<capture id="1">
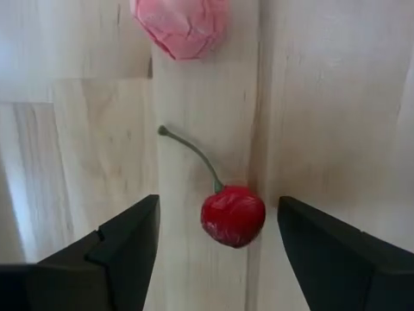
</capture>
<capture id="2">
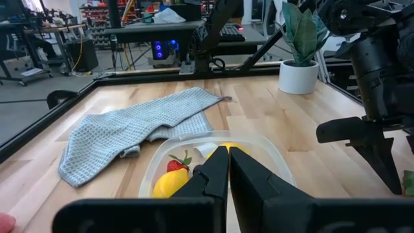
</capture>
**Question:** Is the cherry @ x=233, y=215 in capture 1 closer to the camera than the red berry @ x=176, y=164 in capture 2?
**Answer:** yes

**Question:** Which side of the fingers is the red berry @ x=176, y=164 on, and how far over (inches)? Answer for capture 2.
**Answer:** 2.2 inches to the left

